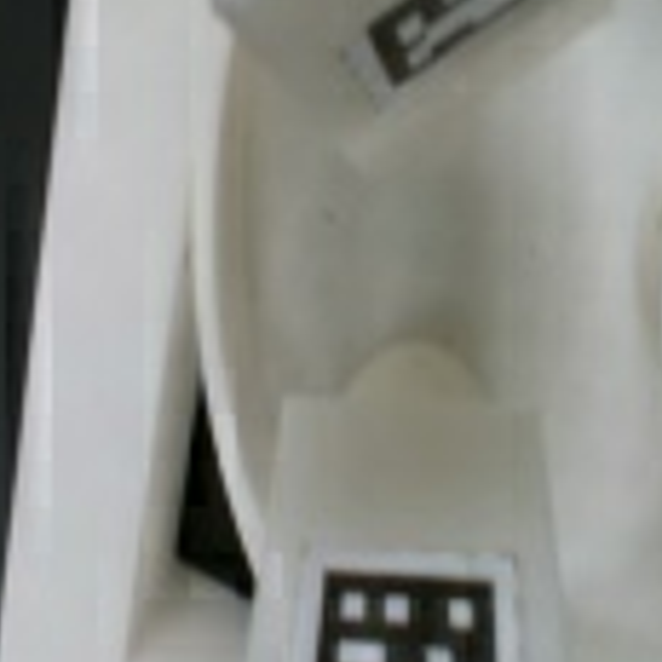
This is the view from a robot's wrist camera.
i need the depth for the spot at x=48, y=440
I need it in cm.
I'd estimate 14.2 centimetres.
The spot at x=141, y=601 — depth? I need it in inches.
Estimated at 5.8 inches.
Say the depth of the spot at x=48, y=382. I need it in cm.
The spot at x=48, y=382 sits about 14.1 centimetres away.
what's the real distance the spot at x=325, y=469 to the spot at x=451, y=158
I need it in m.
Looks like 0.057 metres.
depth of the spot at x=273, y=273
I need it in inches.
Roughly 6.1 inches.
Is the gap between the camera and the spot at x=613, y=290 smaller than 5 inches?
Nope
